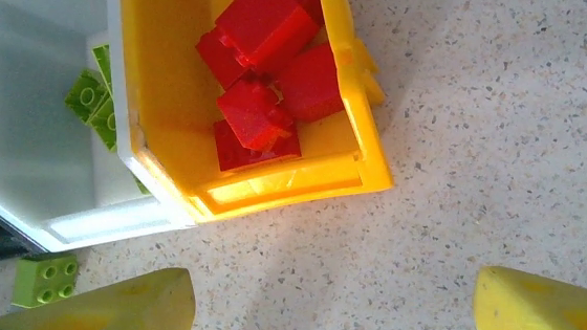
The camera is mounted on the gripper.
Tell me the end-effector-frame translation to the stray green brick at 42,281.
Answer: left: 202 millimeters, down: 145 millimeters, forward: 141 millimeters
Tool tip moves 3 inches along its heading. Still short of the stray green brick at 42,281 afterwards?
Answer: yes
